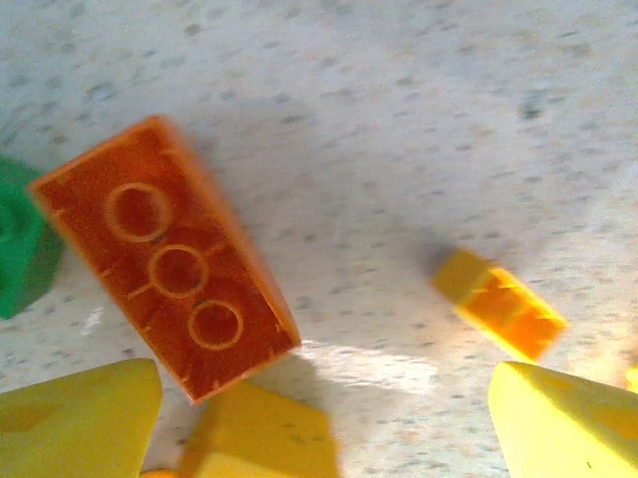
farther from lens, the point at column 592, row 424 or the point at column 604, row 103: The point at column 604, row 103.
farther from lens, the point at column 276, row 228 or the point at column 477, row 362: The point at column 477, row 362.
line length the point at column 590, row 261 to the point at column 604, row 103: 5.1 cm.
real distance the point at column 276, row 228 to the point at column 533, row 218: 8.2 cm.
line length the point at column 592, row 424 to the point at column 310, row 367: 8.0 cm.
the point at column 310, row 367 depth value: 12.6 cm.
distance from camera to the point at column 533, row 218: 12.4 cm.
